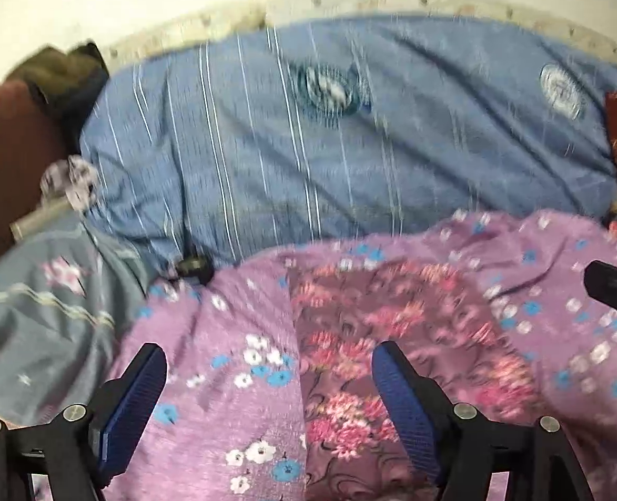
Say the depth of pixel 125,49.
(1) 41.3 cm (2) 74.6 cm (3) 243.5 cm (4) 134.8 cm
2
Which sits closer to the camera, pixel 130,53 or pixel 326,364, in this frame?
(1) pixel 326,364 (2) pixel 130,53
1
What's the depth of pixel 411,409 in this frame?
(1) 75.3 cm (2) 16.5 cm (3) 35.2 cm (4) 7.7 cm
4
